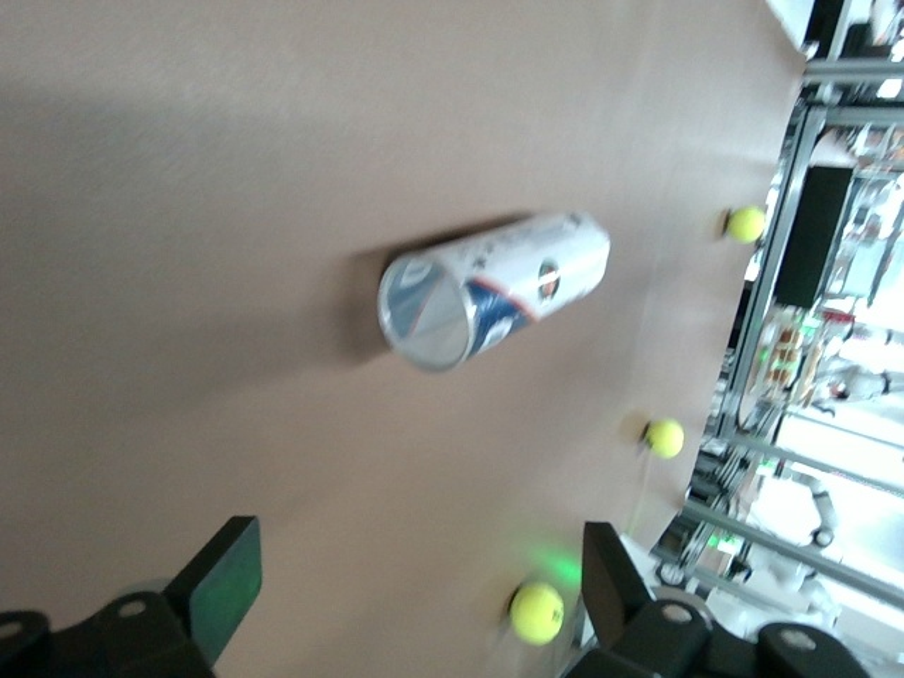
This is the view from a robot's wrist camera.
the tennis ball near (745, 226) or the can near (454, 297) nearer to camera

The can.

